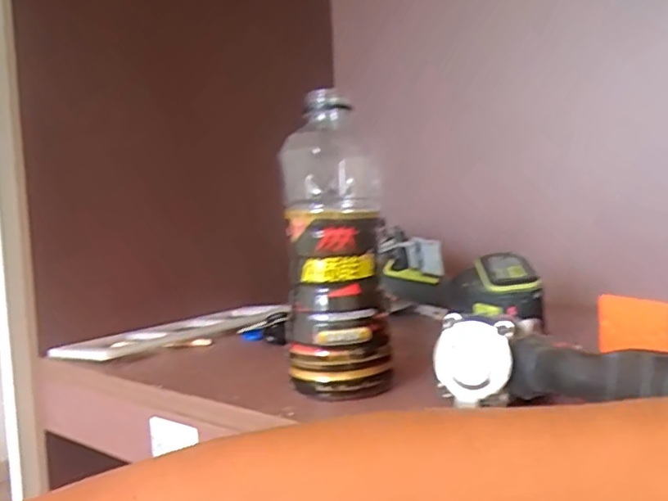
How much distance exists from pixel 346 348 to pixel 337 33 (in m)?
0.685

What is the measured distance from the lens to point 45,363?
2.093 feet

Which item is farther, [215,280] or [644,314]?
[215,280]

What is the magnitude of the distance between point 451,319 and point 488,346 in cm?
3.2

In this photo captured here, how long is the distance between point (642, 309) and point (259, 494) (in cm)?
32.4

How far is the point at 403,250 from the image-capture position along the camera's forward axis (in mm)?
748

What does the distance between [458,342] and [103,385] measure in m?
0.362

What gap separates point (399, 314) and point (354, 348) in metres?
0.320

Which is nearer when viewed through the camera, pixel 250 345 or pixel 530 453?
pixel 530 453

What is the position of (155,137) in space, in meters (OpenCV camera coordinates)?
(-0.180, -0.114, 0.591)

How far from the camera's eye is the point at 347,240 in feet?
1.439

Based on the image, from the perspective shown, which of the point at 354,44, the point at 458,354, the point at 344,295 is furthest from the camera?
the point at 354,44

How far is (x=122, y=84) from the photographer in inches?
16.49

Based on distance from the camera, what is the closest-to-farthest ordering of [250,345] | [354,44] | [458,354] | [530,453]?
[530,453] → [458,354] → [250,345] → [354,44]

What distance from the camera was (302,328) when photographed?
0.462 meters

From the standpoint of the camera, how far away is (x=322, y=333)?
0.448m

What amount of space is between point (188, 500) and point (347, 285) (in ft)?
0.841

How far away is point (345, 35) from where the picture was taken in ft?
3.198

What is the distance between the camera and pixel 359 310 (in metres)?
0.449

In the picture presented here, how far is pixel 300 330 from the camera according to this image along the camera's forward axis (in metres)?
0.463

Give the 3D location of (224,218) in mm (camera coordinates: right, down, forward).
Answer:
(-162, -47, 871)

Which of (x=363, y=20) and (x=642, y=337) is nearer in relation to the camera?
(x=642, y=337)

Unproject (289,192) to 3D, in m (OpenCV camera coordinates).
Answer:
(-0.035, -0.045, 0.459)
